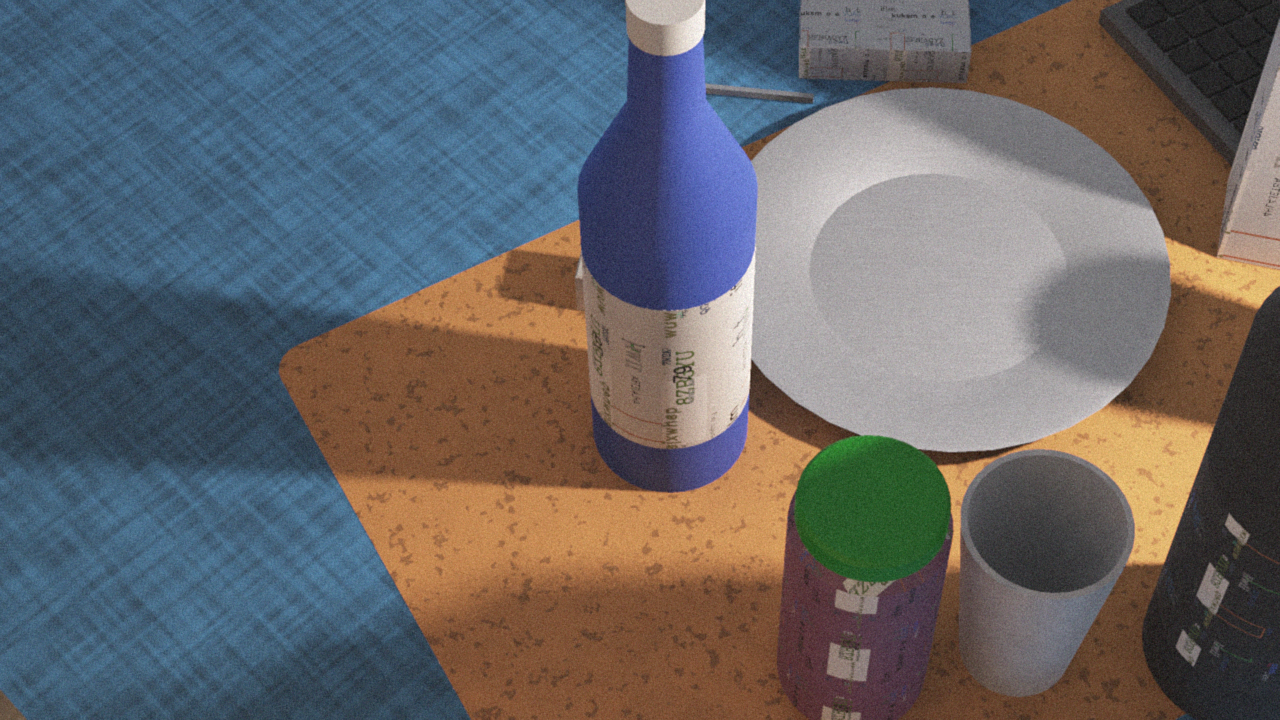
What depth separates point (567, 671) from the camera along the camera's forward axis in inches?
39.42

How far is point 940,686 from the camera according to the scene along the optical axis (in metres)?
0.994

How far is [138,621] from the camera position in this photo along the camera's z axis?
1.020 metres

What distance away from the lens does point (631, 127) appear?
34.50 inches

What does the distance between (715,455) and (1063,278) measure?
0.215 meters

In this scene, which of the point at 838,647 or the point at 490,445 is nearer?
the point at 838,647

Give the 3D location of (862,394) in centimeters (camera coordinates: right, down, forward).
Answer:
(10.9, 1.7, 107.0)

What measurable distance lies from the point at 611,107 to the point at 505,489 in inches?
9.73

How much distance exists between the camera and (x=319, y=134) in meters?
1.186

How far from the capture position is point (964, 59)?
118.1 centimetres

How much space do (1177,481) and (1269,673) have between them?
0.146 metres

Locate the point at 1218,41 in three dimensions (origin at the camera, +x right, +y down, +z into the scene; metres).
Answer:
(0.314, -0.173, 1.189)

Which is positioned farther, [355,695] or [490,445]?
[490,445]

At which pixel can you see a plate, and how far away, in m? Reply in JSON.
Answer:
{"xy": [951, 270], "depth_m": 1.121}

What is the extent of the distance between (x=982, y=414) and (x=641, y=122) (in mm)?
281

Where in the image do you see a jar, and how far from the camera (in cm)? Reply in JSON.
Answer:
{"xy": [862, 579], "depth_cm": 86.5}

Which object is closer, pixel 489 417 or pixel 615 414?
pixel 615 414

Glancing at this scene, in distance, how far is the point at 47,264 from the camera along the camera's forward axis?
1.139 m

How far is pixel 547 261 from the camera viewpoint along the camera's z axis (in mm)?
1134
